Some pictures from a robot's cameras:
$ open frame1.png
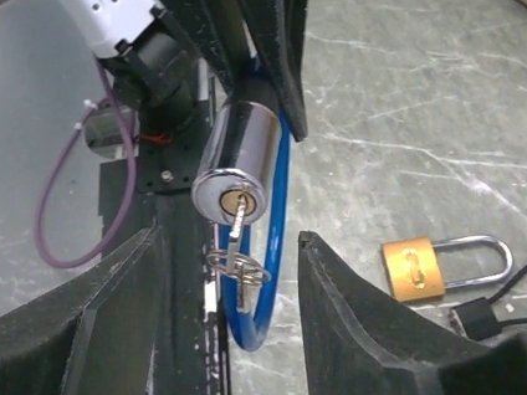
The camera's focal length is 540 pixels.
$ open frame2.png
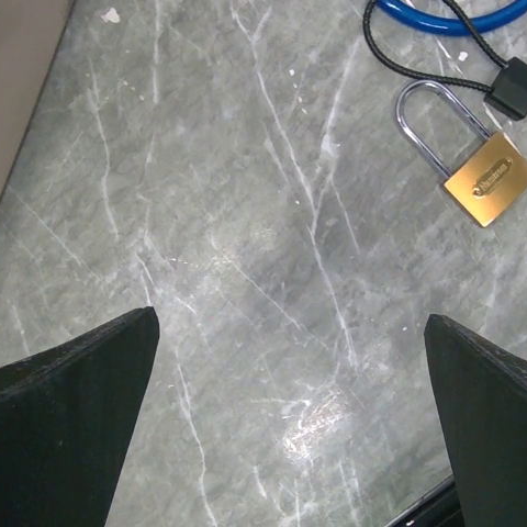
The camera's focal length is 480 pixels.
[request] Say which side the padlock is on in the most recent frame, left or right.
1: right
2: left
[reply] 1
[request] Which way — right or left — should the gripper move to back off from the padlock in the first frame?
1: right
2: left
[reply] 2
